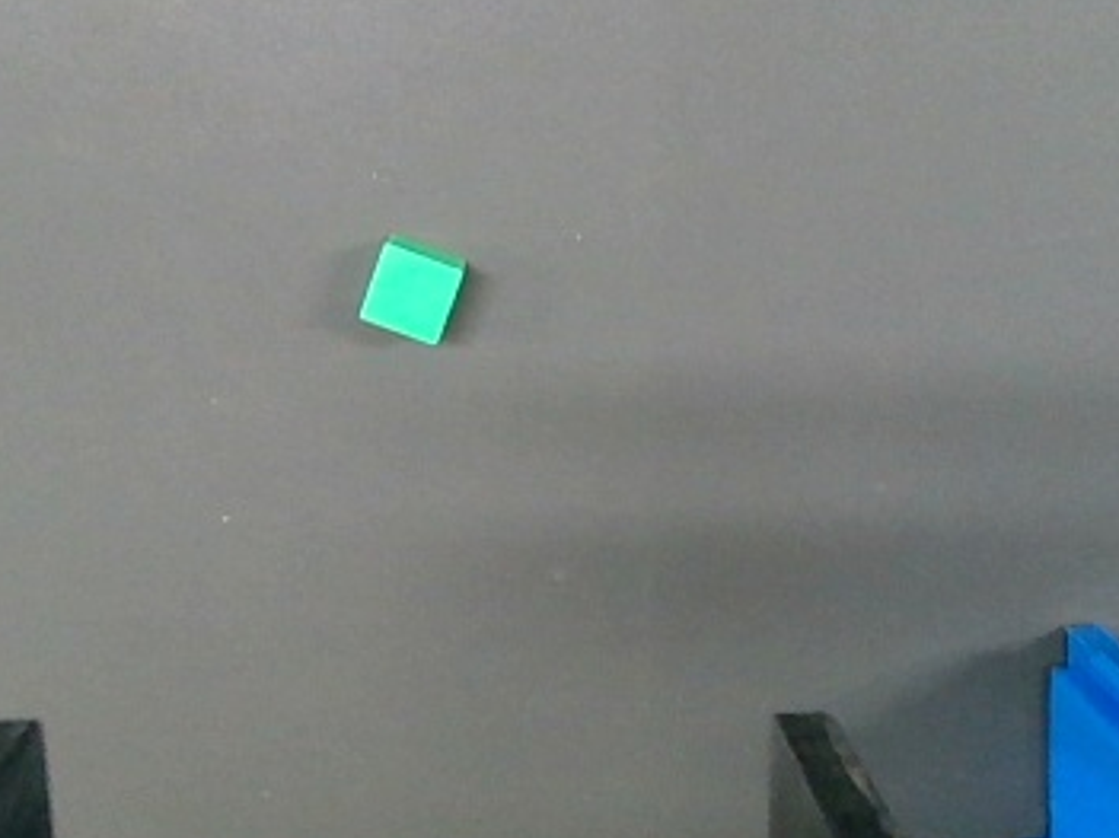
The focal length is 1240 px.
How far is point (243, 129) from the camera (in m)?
0.552
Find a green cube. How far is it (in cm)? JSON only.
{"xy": [412, 288], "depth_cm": 55.1}
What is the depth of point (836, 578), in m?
0.590
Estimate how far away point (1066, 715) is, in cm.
57.8
